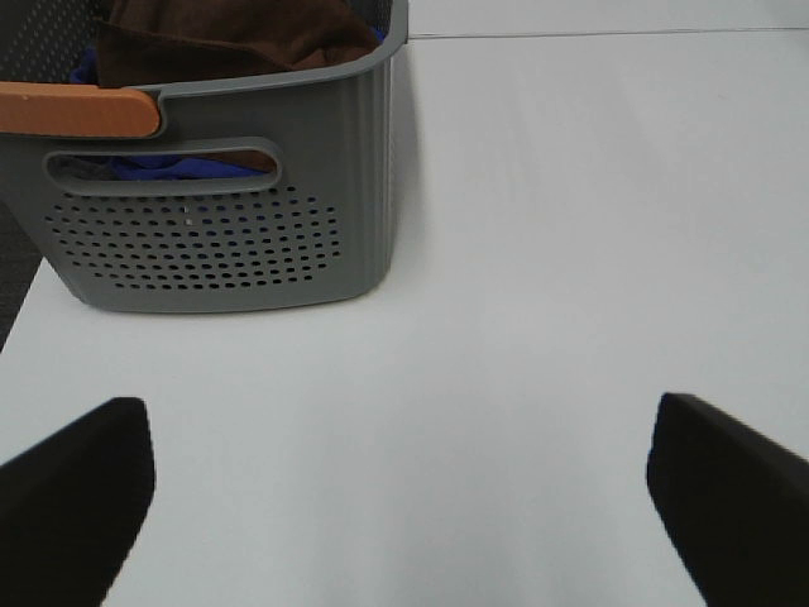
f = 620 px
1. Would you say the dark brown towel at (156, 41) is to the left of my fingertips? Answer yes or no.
Yes
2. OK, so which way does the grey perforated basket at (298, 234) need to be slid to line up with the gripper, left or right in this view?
Right
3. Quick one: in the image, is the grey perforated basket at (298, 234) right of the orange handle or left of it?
Right
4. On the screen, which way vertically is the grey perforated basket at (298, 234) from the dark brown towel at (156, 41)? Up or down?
Down
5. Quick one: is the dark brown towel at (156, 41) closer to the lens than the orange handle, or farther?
Farther
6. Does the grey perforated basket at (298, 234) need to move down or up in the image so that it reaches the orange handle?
Up
